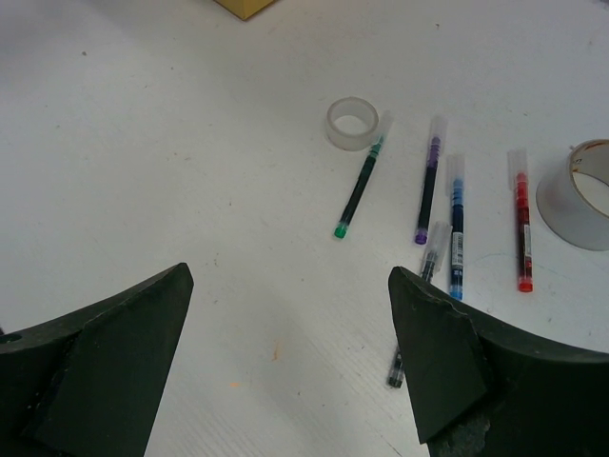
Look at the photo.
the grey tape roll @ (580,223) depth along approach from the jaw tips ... 4.5 inches
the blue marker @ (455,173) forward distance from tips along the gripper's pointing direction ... 7.3 inches
